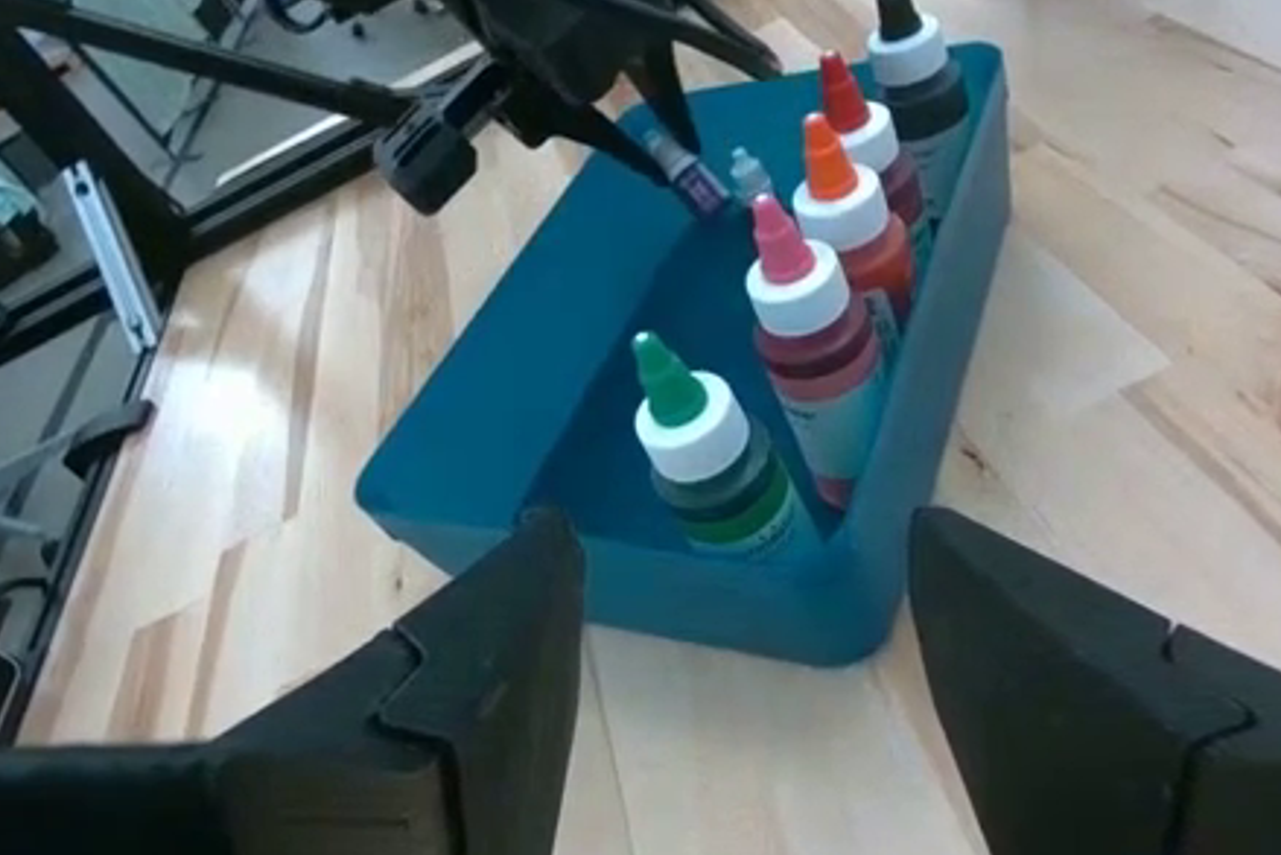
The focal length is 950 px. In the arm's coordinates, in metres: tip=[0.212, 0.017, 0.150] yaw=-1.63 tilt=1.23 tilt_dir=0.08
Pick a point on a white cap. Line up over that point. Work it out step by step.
White cap: at (695, 447)
Spot straight below the gripper: below the picture
Offset right in the picture ≈ -0.032 m
Offset up in the picture ≈ 0.101 m
Picture right, in the arm's axes = (cos(yaw), sin(yaw)) = (cos(-1.63), sin(-1.63)) = (-0.059, -0.998)
Picture up, in the arm's axes = (-sin(yaw), cos(yaw)) = (0.998, -0.059)
Move = offset right × picture right + offset up × picture up = -0.032 × (-0.059, -0.998) + 0.101 × (0.998, -0.059) = (0.103, 0.026) m
New position = tip + move = (0.212, 0.017) + (0.103, 0.026) = (0.315, 0.043) m
Distance to move = √(0.103² + 0.026²) = 0.106 m
Already lined up (within 0.02 m)? 0.106 ≥ 0.02, so no
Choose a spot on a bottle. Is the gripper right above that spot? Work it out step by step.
Bottle: at (818, 345)
Spot straight below the gripper: below the picture
Offset right in the picture ≈ 0.002 m
Offset up in the picture ≈ 0.142 m
Picture right, in the arm's axes = (cos(yaw), sin(yaw)) = (cos(-1.63), sin(-1.63)) = (-0.059, -0.998)
Picture up, in the arm's axes = (-sin(yaw), cos(yaw)) = (0.998, -0.059)
Move = offset right × picture right + offset up × picture up = 0.002 × (-0.059, -0.998) + 0.142 × (0.998, -0.059) = (0.142, -0.010) m
New position = tip + move = (0.212, 0.017) + (0.142, -0.010) = (0.354, 0.007) m
Distance to move = √(0.142² + (-0.010)²) = 0.142 m
Lined up (within 0.02 m)? 0.142 ≥ 0.02, so no
